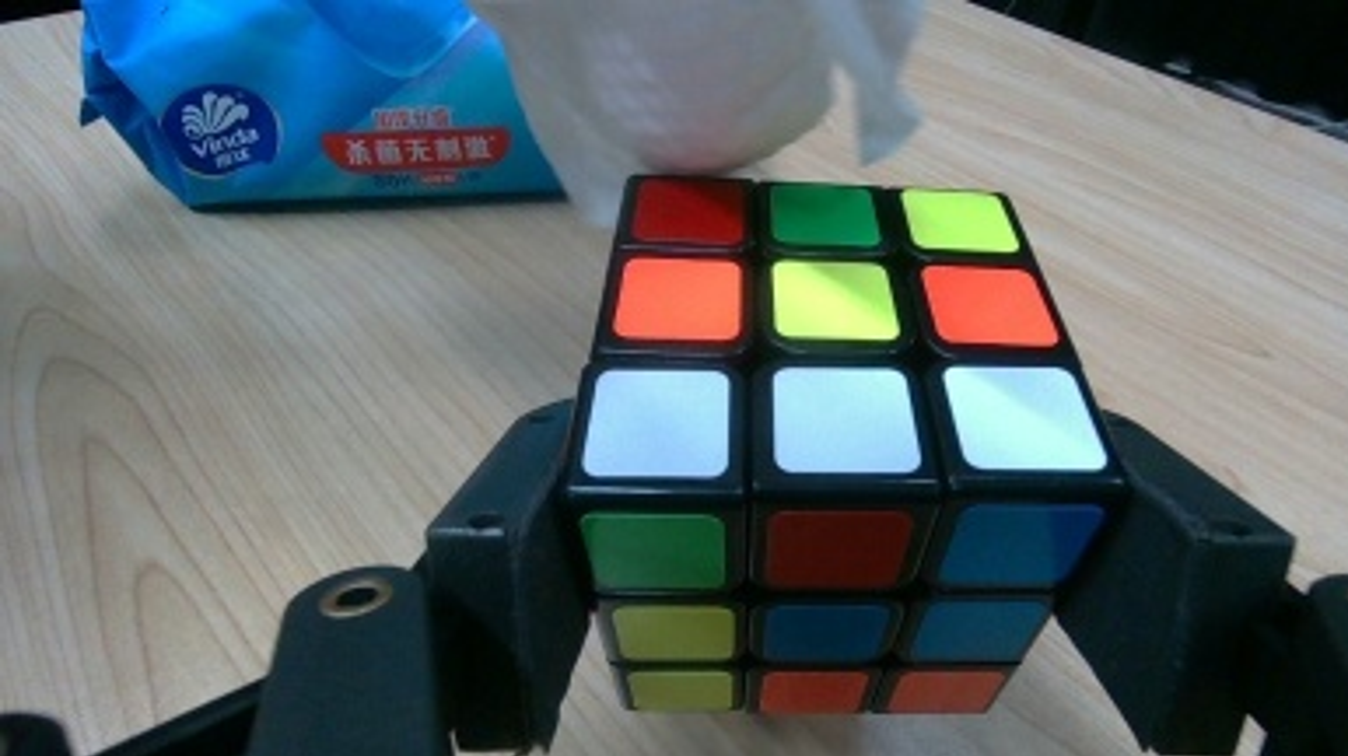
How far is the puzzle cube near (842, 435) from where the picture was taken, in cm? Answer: 7.6cm
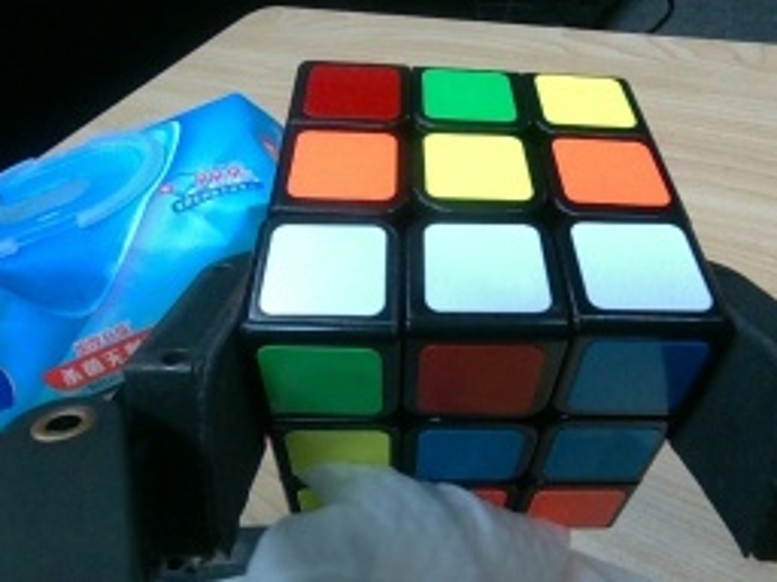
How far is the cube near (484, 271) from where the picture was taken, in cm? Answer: 8.0cm
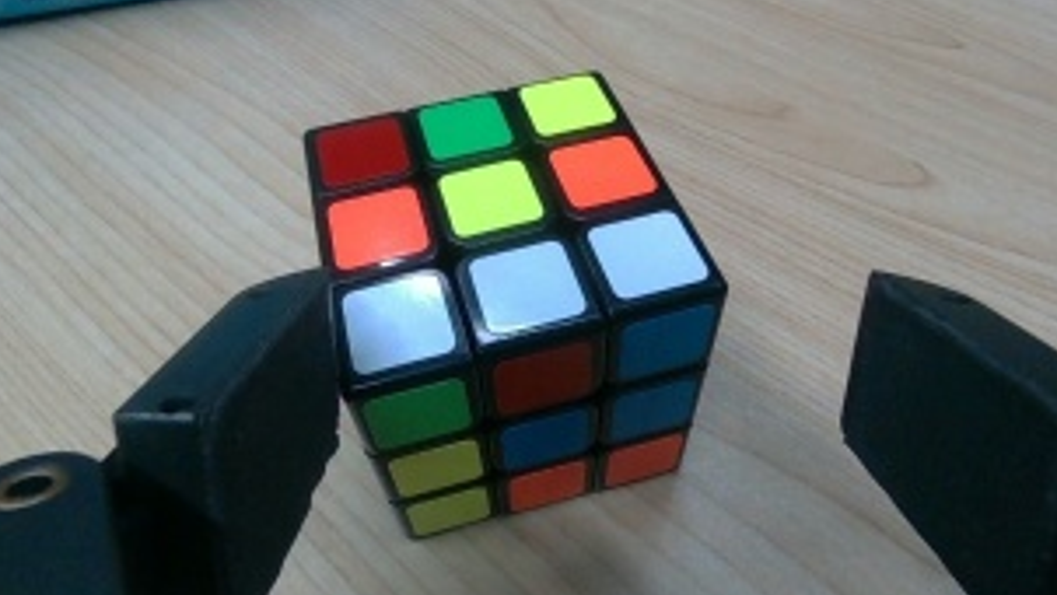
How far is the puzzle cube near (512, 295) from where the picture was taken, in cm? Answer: 9.0cm
